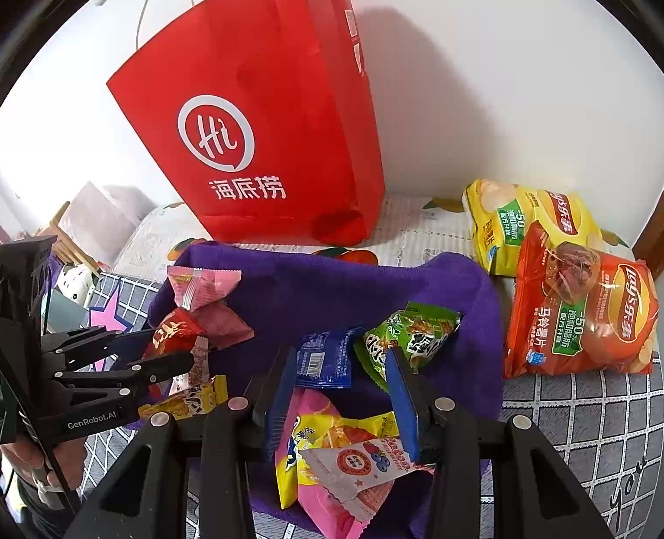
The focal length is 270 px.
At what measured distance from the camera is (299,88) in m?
0.15

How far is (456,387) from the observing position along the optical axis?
157 millimetres

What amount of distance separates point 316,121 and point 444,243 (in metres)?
0.18

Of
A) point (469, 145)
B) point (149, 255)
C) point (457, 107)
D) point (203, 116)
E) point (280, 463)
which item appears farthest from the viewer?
point (149, 255)

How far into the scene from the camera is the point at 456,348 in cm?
17.8

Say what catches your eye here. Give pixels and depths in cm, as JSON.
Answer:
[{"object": "white packet", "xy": [362, 462], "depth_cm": 9.1}, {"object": "pink-and-yellow packet", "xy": [332, 428], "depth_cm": 13.3}]

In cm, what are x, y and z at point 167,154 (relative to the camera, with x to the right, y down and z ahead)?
(-17.6, -12.6, 22.6)

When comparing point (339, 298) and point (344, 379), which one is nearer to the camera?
point (344, 379)

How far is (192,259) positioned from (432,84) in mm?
341

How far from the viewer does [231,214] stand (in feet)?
0.95

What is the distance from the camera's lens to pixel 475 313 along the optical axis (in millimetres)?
174

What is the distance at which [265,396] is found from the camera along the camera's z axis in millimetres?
79

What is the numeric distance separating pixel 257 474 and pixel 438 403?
0.18 meters

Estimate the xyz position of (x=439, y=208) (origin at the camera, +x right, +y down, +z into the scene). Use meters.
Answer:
(0.131, -0.076, 0.300)

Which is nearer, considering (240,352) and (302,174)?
(302,174)

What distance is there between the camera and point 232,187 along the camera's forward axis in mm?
249

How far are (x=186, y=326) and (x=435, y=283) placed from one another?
0.20 m

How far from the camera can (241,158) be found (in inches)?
8.36
